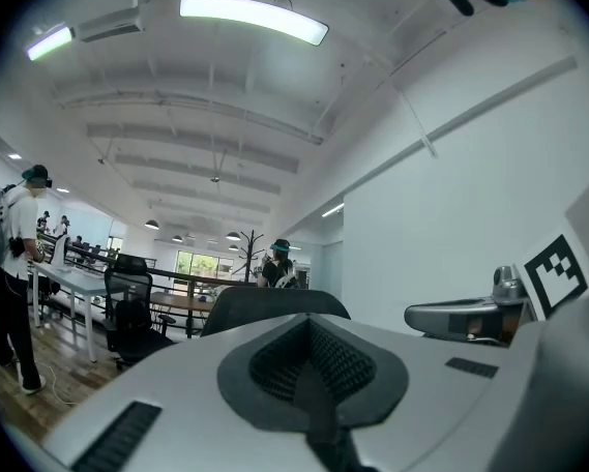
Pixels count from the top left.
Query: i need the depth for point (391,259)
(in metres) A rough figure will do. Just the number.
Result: 1.01
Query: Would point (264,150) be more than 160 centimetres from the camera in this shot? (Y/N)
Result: Y.
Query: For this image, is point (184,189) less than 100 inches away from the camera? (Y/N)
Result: N.
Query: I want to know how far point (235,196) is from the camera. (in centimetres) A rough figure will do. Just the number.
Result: 499
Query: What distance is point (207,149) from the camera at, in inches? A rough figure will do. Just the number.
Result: 116
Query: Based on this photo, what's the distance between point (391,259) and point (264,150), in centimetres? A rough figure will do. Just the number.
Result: 331
